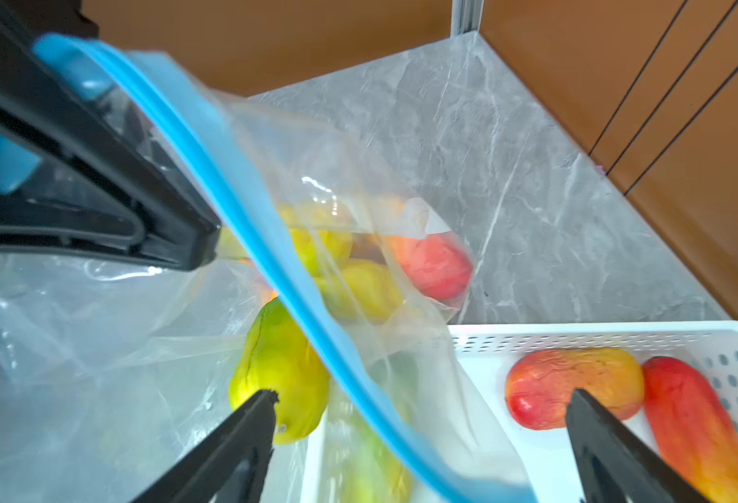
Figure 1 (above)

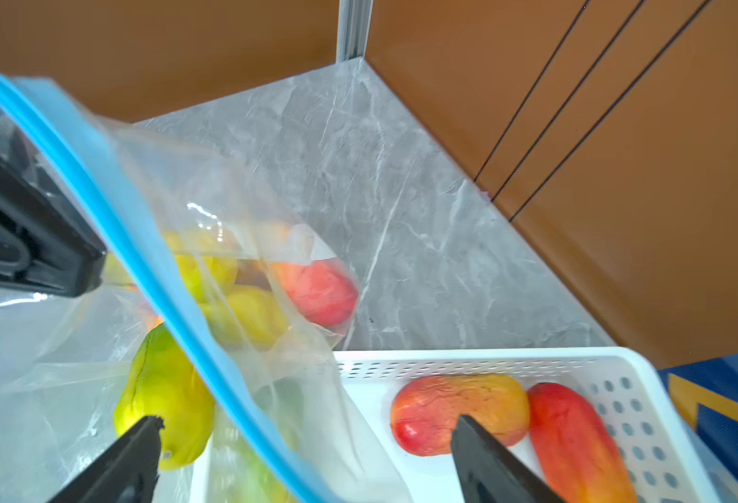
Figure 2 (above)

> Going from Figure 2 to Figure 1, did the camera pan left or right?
Left.
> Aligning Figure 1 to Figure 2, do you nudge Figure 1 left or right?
Left.
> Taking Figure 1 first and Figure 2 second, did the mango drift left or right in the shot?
Left.
